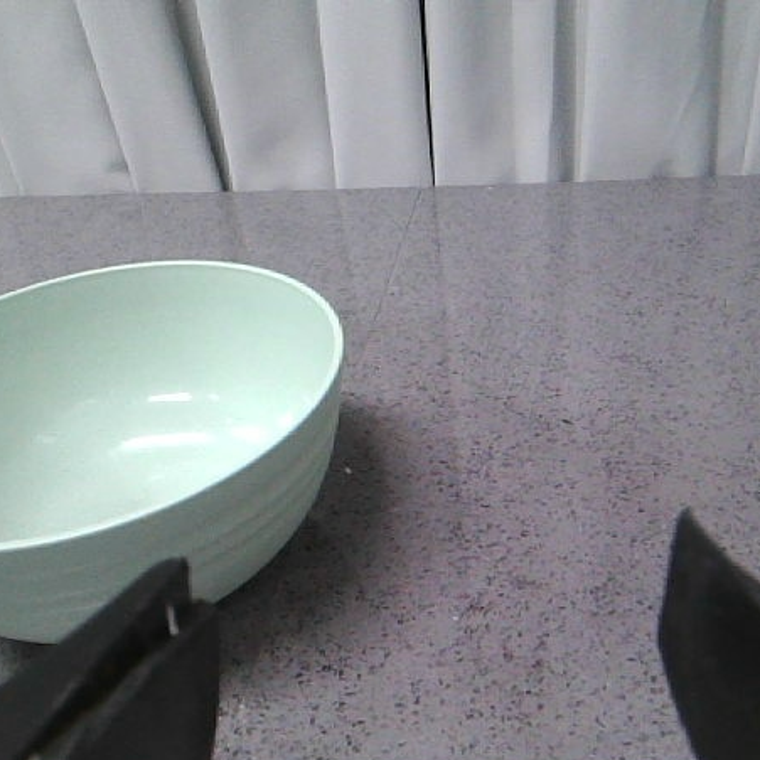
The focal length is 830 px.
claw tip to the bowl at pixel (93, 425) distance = 337 millimetres
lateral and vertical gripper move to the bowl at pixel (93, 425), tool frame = left by 164 millimetres / down by 92 millimetres
